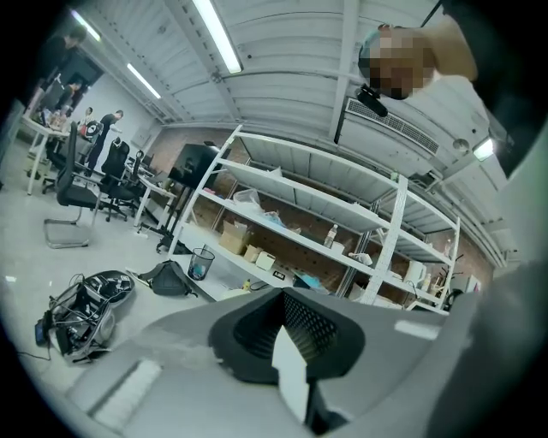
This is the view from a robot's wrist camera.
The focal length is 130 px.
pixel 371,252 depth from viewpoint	1.4 m
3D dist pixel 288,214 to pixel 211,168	1.1 m
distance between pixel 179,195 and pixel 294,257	1.9 m
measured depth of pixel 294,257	1.6 m
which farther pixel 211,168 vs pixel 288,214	Pixel 288,214
